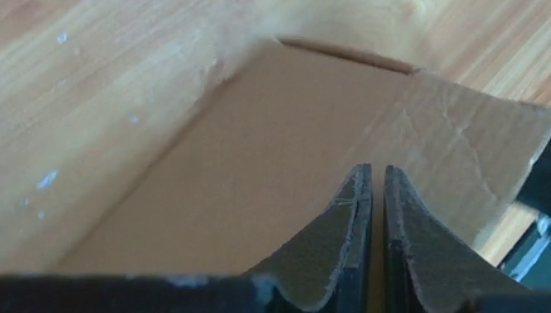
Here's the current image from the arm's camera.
Prompt: Hey, which is nearer the camera, the point at column 436, row 53 or the point at column 547, row 165? Answer in a sentence.
Response: In the comparison between the point at column 436, row 53 and the point at column 547, row 165, the closer to the camera is the point at column 547, row 165.

Prompt: Hey, which is nearer the camera, the point at column 28, row 28 or the point at column 526, row 28? Answer in a sentence.
Response: In the comparison between the point at column 28, row 28 and the point at column 526, row 28, the closer to the camera is the point at column 28, row 28.

Prompt: Hey, which is nearer the camera, the point at column 397, row 110 or the point at column 455, row 75? Answer in a sentence.
Response: In the comparison between the point at column 397, row 110 and the point at column 455, row 75, the closer to the camera is the point at column 397, row 110.

Prompt: Say the depth of the point at column 463, row 139. Answer in a sentence.
Response: The z-distance from the camera to the point at column 463, row 139 is 16.0 cm.

Prompt: Let me check the distance from the point at column 463, row 139 to the point at column 526, row 28. Answer in a sentence.
Response: A straight line from the point at column 463, row 139 to the point at column 526, row 28 would be 19.8 cm long.

